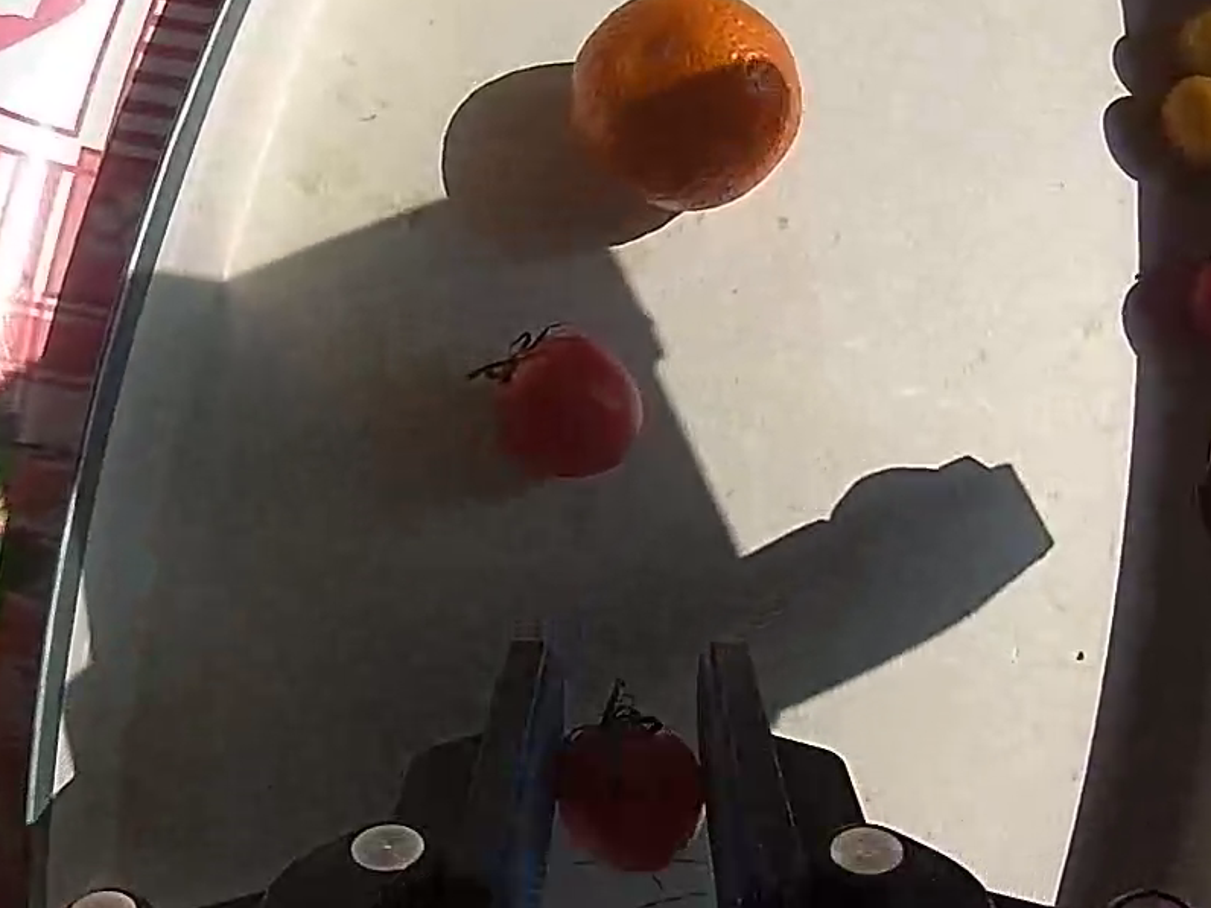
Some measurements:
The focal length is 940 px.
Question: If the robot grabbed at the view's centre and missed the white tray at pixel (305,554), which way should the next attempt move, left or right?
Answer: Left

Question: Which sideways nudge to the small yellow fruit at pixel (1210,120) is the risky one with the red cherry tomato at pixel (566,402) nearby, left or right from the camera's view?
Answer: Left

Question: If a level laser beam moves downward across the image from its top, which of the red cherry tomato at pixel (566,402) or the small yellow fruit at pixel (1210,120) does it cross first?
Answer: The small yellow fruit

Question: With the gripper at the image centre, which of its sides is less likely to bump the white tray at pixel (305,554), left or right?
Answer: Right

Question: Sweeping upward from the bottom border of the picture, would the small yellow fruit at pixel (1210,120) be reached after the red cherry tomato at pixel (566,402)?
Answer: Yes

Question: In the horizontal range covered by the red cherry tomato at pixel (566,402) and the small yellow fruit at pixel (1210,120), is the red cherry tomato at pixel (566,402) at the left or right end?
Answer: Left

